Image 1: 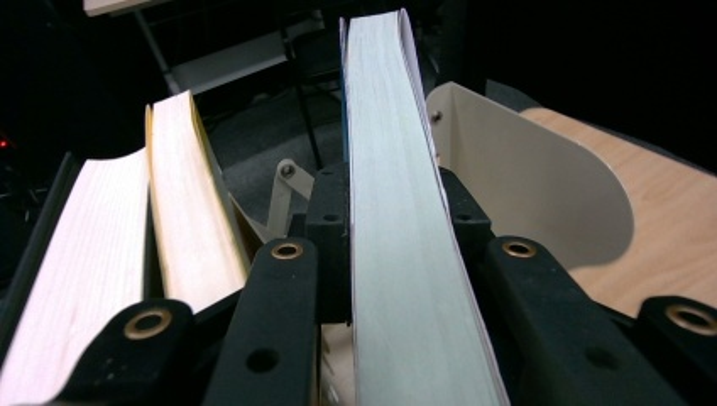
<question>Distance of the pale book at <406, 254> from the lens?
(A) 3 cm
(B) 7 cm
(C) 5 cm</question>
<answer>(B) 7 cm</answer>
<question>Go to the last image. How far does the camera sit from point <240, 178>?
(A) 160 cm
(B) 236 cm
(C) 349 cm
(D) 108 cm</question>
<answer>(A) 160 cm</answer>
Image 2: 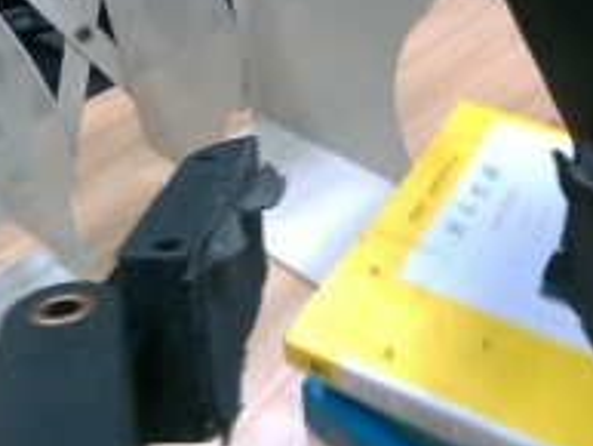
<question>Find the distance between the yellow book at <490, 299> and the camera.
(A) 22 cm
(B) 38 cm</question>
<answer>(A) 22 cm</answer>
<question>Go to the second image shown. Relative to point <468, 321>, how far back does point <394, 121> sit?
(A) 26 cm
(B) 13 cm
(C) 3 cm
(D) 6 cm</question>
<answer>(B) 13 cm</answer>
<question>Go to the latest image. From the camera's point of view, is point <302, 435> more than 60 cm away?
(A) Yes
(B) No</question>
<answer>(B) No</answer>
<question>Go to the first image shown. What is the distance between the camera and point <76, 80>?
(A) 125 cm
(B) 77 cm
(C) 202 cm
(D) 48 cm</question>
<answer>(A) 125 cm</answer>
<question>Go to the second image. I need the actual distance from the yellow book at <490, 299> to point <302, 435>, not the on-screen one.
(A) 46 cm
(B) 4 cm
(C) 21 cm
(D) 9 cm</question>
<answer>(D) 9 cm</answer>
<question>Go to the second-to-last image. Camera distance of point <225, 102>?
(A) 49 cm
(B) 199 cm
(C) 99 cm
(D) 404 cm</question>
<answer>(B) 199 cm</answer>
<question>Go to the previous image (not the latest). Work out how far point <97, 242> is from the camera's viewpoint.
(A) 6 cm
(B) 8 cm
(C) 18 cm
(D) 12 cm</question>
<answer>(D) 12 cm</answer>
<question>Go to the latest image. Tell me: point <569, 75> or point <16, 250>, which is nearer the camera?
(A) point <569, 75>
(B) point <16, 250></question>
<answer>(A) point <569, 75></answer>
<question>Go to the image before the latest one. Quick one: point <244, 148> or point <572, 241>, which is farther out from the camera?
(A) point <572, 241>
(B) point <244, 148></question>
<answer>(B) point <244, 148></answer>
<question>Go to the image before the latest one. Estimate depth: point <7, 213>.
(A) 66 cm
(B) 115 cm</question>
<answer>(B) 115 cm</answer>
